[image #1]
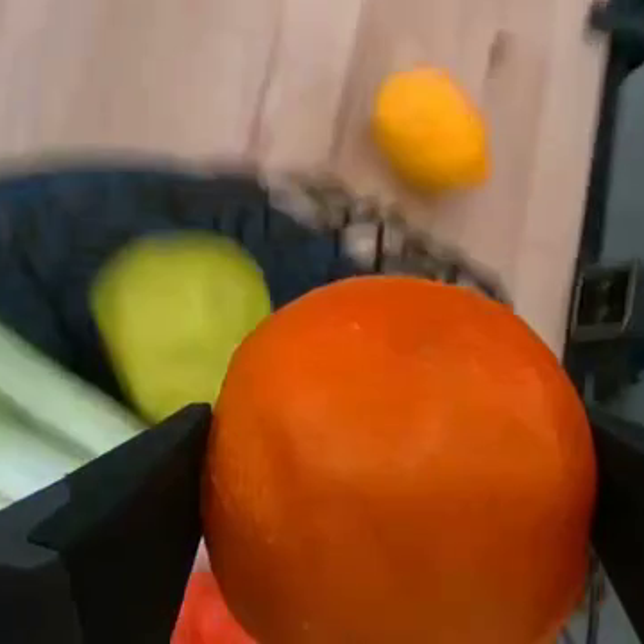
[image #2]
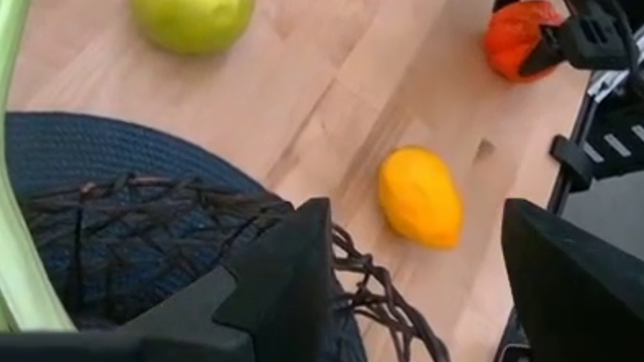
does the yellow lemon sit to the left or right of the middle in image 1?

Right

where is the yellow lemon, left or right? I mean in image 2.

Right

